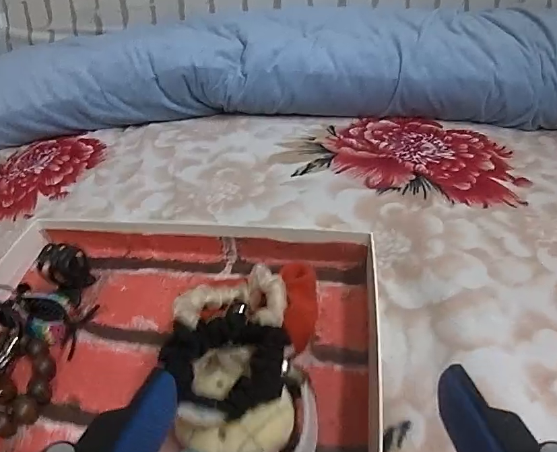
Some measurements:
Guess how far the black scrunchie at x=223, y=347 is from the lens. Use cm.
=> 20.3 cm
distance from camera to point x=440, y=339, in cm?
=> 26.5 cm
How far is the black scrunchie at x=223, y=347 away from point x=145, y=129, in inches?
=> 21.4 in
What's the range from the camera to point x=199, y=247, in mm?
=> 362 mm
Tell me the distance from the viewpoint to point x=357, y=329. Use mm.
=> 287 mm
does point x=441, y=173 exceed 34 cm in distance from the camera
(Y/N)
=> Y
